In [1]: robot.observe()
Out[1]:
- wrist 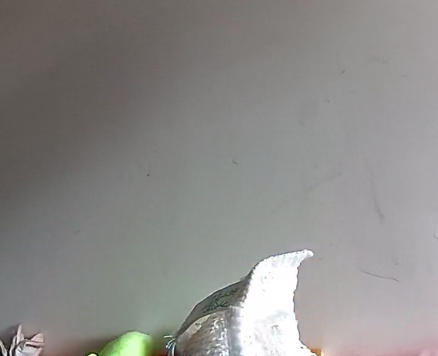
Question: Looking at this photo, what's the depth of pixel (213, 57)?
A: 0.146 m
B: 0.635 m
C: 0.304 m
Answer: B: 0.635 m

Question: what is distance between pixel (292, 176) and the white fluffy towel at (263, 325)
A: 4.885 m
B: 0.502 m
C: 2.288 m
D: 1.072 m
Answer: B: 0.502 m

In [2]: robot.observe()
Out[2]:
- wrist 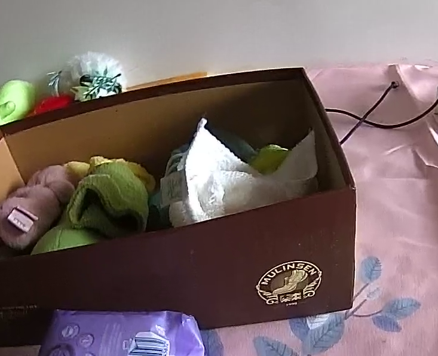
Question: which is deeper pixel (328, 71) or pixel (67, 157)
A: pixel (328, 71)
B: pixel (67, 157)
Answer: A: pixel (328, 71)

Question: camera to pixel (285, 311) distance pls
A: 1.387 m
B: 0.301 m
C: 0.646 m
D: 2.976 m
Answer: B: 0.301 m

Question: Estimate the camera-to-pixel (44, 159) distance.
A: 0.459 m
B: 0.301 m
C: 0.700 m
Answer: A: 0.459 m

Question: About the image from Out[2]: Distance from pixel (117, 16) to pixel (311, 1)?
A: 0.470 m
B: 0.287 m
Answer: B: 0.287 m

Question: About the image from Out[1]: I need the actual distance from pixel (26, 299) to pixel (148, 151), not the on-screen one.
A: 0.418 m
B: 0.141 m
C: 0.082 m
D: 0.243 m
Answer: A: 0.418 m

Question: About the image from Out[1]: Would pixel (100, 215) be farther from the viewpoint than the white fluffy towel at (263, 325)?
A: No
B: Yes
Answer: B: Yes

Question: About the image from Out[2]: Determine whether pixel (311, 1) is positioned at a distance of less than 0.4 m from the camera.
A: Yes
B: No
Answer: B: No

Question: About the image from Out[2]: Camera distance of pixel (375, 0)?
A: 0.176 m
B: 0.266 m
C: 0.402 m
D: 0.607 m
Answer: D: 0.607 m

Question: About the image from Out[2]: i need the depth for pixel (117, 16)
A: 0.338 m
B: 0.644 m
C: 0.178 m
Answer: B: 0.644 m

